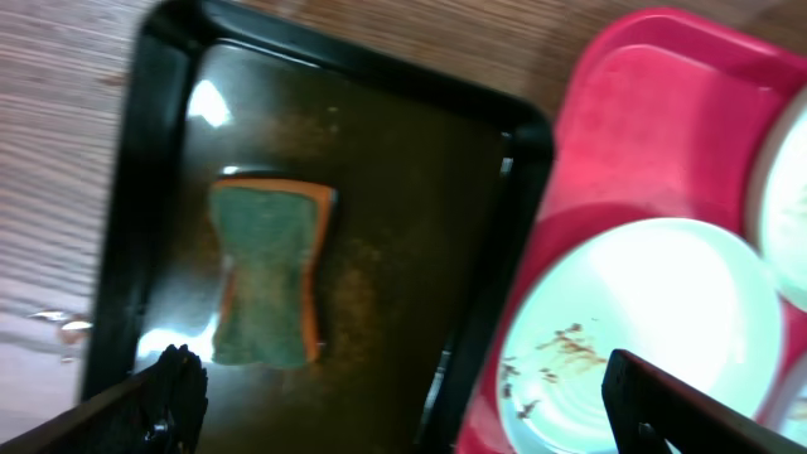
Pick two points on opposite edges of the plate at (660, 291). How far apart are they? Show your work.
Physical size ≈ 17.5 cm
Edges: (499, 368), (777, 298)
Apparent size = sqrt((777 - 499)^2 + (368 - 298)^2) = 287 px
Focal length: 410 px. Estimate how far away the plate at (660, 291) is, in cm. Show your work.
Depth = focal length * physical size / apparent size = 410 * 17.5 / 287 = 25.0 cm
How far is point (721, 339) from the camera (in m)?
0.27
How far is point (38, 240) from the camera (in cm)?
20.8
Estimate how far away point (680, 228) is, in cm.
23.3
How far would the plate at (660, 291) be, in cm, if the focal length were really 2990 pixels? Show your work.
Depth = focal length * physical size / apparent size = 2990 * 17.5 / 287 = 182.3 cm
